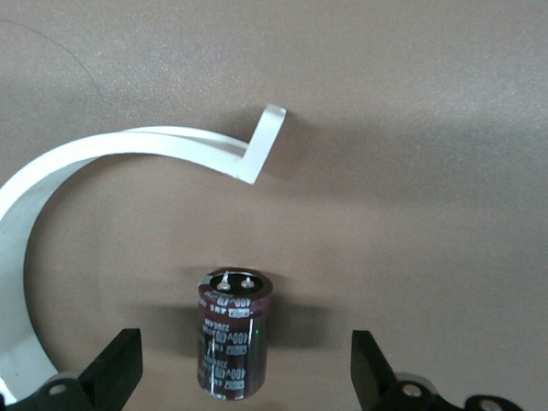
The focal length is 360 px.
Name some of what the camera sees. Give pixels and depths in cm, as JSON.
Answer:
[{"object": "bench capacitor", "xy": [234, 336], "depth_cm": 13.6}]

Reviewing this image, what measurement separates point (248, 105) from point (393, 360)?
0.134 m

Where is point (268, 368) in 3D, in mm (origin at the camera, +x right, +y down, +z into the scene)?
(-3, 79, 171)

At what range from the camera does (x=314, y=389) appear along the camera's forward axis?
17.3 centimetres

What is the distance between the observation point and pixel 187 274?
16.0 cm

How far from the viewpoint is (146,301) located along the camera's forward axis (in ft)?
0.538

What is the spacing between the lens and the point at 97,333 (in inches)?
6.65

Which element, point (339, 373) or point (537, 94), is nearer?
point (537, 94)

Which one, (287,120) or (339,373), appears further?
(339,373)

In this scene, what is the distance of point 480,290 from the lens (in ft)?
0.517

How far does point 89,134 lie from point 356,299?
13.5 cm

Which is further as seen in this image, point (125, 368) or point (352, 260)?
point (352, 260)

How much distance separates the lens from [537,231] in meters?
0.150

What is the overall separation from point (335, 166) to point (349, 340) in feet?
0.269

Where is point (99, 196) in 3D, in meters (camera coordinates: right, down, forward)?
(-0.075, -0.004, 0.152)

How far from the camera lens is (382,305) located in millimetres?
161

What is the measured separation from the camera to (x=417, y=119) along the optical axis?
0.141m

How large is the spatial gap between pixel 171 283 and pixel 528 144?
16.1 cm
